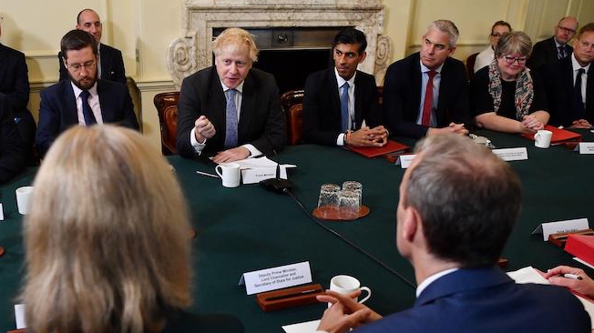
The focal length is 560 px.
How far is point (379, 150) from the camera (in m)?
2.896
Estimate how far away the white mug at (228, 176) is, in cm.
231.8
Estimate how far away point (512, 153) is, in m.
2.859
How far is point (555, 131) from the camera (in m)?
3.232
